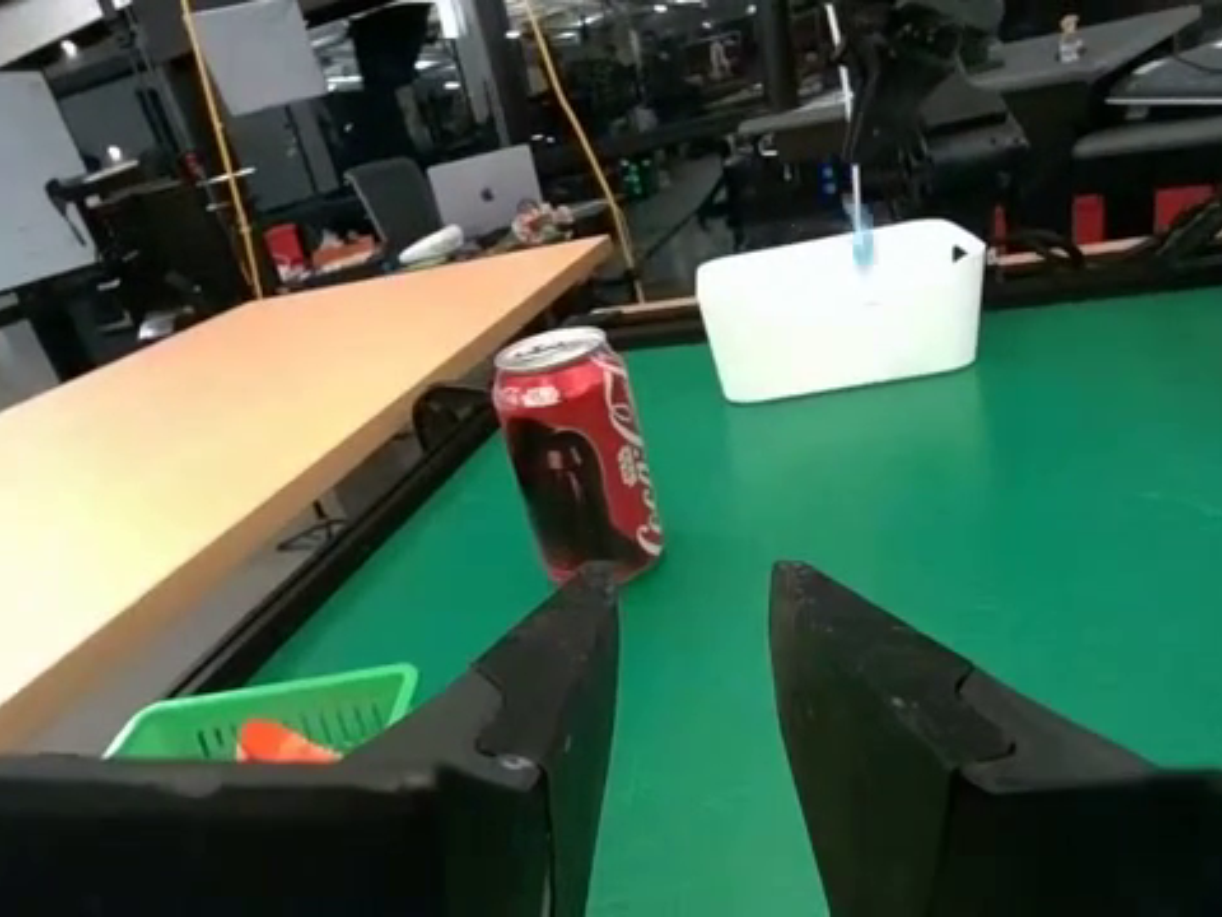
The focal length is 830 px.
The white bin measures 0.183 metres across.
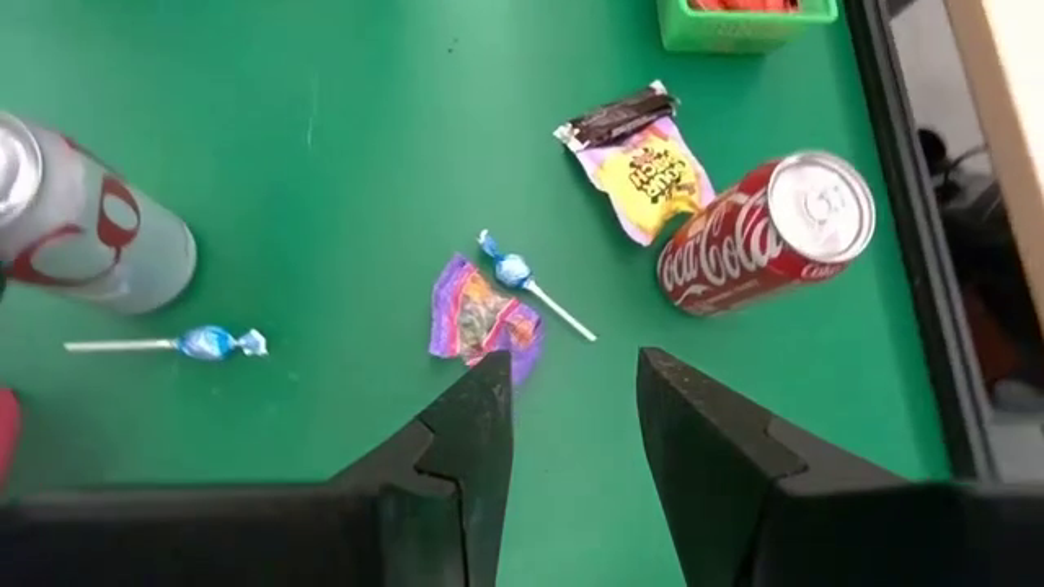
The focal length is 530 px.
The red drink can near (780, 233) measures 0.057 metres across.
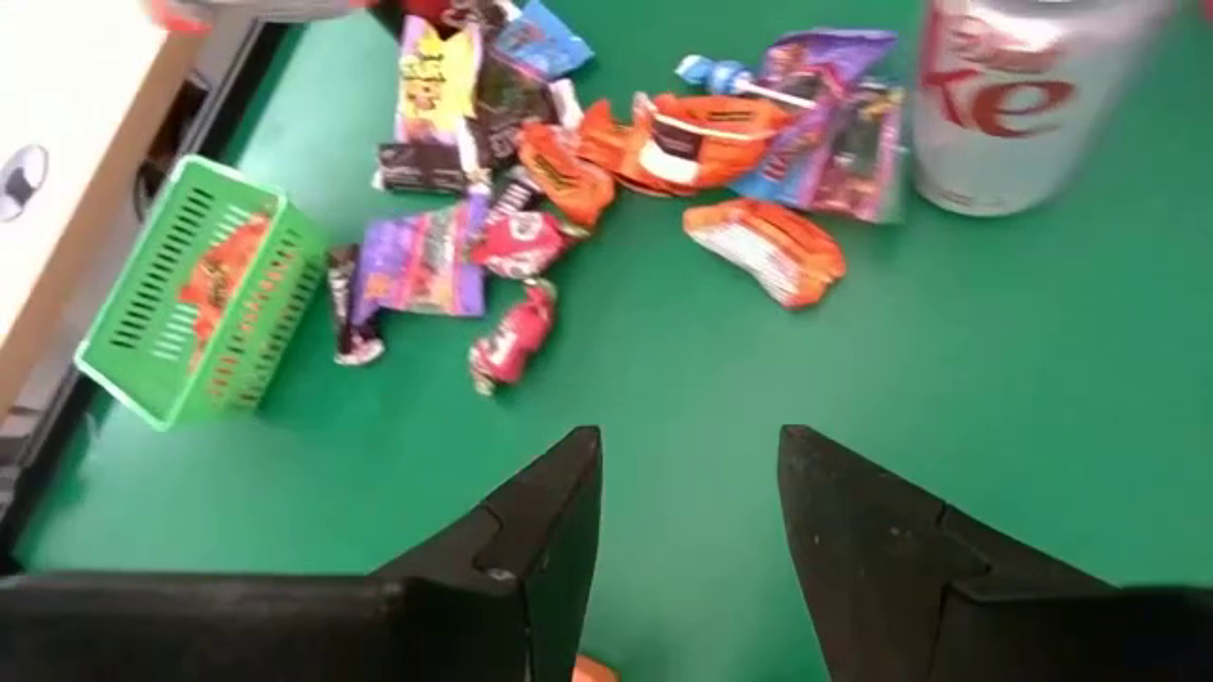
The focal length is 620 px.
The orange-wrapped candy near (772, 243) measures 0.034 metres across.
